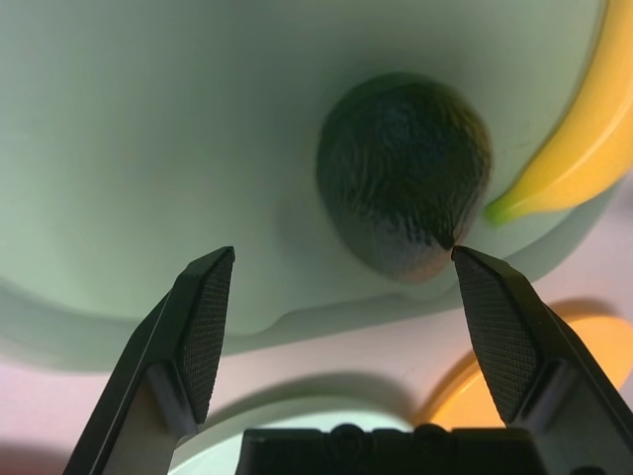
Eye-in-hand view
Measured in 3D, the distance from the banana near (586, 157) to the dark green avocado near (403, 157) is 10 centimeters.
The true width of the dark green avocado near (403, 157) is 7 centimeters.
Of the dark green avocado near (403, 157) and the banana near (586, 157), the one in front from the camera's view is the dark green avocado.
